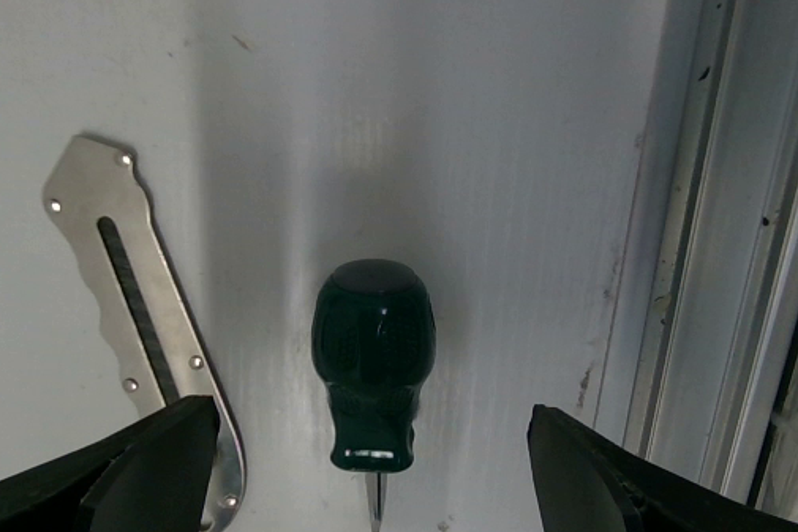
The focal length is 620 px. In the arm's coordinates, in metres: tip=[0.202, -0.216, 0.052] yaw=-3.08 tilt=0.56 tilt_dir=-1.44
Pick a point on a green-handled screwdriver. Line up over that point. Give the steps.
Green-handled screwdriver: at (373, 324)
Where the gripper would land: (373, 393)
Gap right in the picture ~ 0.000 m
Gap up in the picture ~ 0.020 m
Picture right, in the arm's axes = (cos(yaw), sin(yaw)) = (cos(-3.08), sin(-3.08)) = (-0.998, -0.062)
Picture up, in the arm's axes = (-sin(yaw), cos(yaw)) = (0.062, -0.998)
Move = gap right * picture right + gap up * picture up = 0.000 * (-0.998, -0.062) + 0.020 * (0.062, -0.998) = (0.001, -0.020) m
Goal = tip + move = (0.202, -0.216) + (0.001, -0.020) = (0.203, -0.236) m
Length of the move = sqrt(0.001**2 + (-0.020)**2) = 0.02002 m
Already lined up (within 0.02 m)? 0.02002 >= 0.02, so no
